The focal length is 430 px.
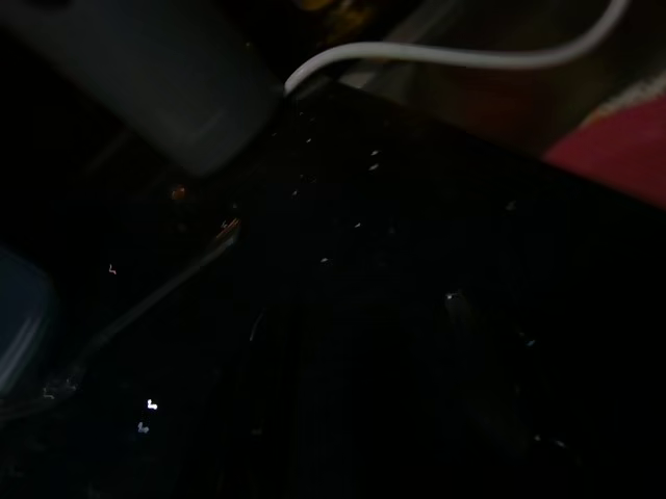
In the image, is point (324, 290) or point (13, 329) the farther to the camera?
point (13, 329)

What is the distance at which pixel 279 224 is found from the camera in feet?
0.731

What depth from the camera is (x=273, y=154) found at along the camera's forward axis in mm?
280

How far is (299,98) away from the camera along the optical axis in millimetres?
348

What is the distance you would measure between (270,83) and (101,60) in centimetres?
11.8

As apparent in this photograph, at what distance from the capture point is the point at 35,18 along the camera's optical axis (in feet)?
0.822

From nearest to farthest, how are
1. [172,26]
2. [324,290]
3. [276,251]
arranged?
[324,290]
[276,251]
[172,26]

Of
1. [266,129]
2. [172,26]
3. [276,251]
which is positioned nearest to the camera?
[276,251]

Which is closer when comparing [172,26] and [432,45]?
[172,26]

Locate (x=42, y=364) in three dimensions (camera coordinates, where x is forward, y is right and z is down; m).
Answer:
(0.307, -0.215, 0.086)

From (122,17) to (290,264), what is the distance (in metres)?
0.199

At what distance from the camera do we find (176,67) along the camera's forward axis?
28.4 centimetres

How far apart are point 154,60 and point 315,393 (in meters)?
0.254

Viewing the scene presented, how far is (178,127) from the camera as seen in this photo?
309 mm

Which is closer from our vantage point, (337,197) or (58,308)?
(337,197)

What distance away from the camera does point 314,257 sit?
0.178m

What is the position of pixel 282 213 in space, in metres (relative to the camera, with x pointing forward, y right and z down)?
(0.228, -0.029, -0.018)

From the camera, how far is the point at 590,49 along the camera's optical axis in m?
0.344

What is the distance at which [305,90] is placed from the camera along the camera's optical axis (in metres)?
0.350

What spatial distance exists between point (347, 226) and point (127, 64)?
0.199 meters

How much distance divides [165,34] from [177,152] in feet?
0.284

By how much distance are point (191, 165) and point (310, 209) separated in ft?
0.555

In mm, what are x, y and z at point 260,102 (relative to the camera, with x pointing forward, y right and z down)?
(325, -58, -111)
